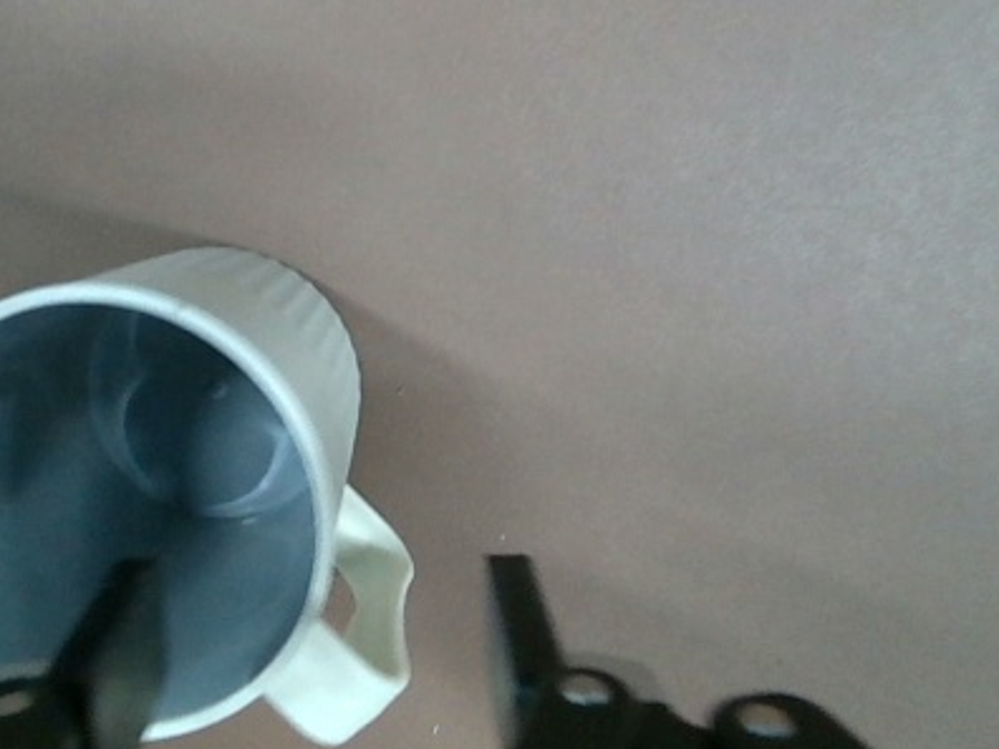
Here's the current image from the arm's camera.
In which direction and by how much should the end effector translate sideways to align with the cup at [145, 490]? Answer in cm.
5.0 cm to the left
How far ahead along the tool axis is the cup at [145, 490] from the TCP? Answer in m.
~0.081 m
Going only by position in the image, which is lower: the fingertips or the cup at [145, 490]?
the fingertips
